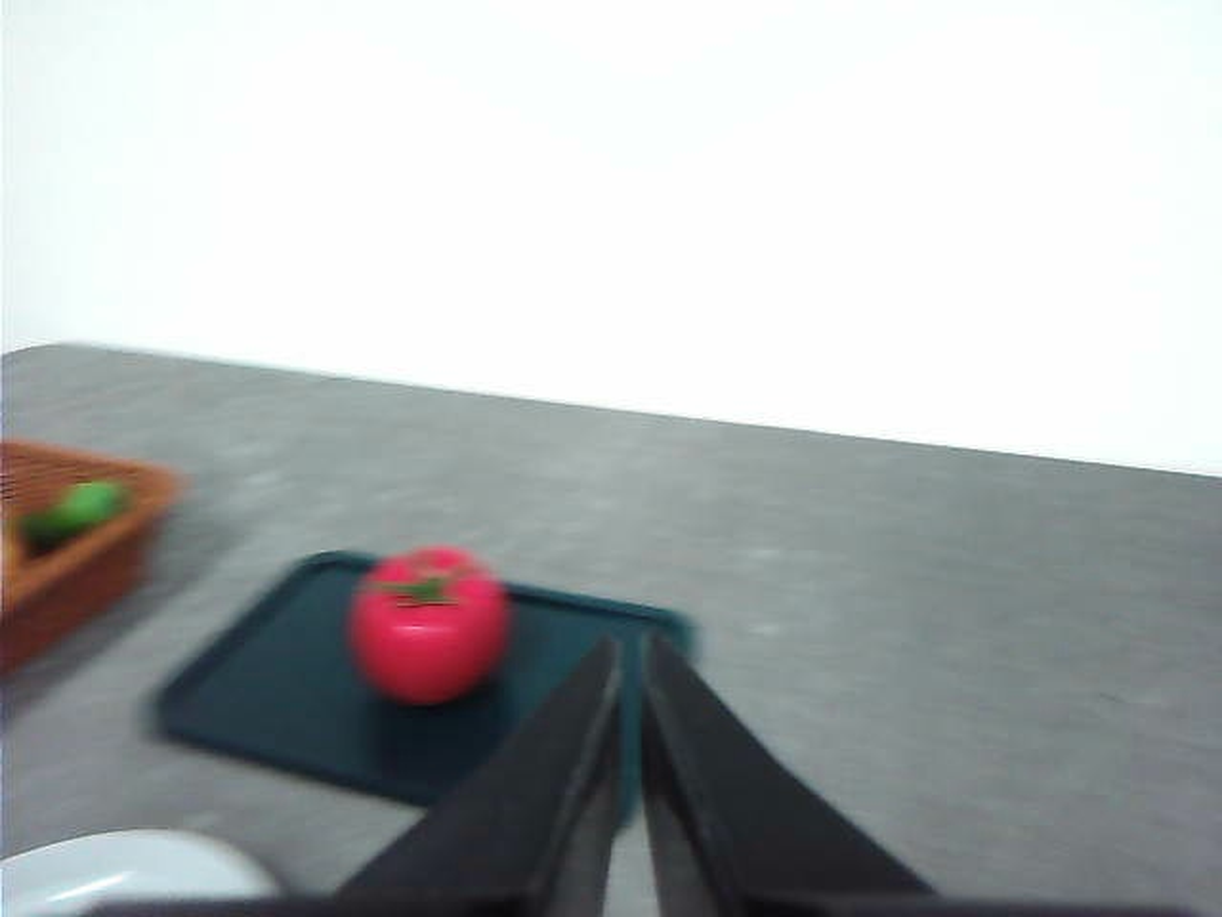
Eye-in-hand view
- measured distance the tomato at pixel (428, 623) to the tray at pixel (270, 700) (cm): 10.8
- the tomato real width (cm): 8.3
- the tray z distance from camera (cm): 46.1
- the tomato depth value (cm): 42.8
